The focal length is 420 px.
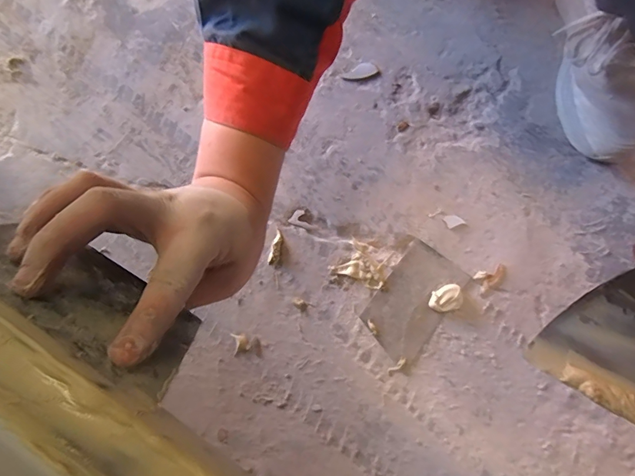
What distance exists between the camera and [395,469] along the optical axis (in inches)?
17.57

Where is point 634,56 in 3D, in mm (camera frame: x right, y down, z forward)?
(335, -192, 460)

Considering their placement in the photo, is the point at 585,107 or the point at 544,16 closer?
the point at 585,107

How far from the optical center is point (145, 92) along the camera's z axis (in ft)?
1.718

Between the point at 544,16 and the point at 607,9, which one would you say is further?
the point at 544,16

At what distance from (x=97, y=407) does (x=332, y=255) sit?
0.356m

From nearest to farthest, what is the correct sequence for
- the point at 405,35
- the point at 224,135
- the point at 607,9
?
the point at 224,135 < the point at 607,9 < the point at 405,35

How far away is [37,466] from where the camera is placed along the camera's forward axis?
0.129 m

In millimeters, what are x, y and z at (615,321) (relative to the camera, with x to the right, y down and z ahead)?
(194, 55, 284)

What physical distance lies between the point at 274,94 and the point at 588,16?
392 millimetres

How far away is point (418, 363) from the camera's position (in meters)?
0.465

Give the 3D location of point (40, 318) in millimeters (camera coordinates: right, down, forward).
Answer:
(-116, 33, 172)

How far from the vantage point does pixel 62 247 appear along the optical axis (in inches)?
7.09

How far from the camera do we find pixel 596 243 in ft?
1.630

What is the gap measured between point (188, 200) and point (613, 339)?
0.281m

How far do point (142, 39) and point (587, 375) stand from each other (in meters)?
0.588

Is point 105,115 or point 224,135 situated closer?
point 224,135

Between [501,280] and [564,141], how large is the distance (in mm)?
189

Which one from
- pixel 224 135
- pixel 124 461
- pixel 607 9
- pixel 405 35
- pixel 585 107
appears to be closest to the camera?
pixel 124 461

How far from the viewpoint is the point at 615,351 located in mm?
275

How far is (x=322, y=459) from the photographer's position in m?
0.446

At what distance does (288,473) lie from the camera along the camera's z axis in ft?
1.448

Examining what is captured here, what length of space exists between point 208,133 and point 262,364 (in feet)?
0.885
